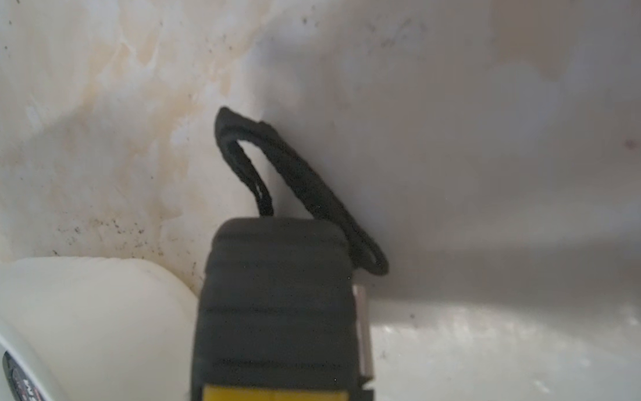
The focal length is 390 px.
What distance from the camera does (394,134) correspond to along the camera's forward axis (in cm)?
9.5

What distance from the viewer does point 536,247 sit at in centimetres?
8.9

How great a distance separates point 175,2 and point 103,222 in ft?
0.417

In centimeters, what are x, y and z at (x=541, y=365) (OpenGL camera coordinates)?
(5.0, -3.5, -9.9)

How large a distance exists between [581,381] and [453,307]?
0.093 feet

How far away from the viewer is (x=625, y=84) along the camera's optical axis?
7.1cm

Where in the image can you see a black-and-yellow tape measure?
(274, 307)

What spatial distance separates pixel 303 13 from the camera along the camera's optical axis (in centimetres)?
9.3

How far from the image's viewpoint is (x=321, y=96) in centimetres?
10.0

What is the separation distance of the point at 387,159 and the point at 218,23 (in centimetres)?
5.9

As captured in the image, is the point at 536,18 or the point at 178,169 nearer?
the point at 536,18

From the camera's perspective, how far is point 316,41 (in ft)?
0.311

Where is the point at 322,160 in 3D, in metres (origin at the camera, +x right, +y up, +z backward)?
(0.000, 0.010, -0.108)

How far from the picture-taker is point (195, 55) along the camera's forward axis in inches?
4.57

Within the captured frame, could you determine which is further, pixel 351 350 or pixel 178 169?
pixel 178 169

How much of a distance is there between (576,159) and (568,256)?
19mm

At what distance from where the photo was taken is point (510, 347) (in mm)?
101

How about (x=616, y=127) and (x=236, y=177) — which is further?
(x=236, y=177)
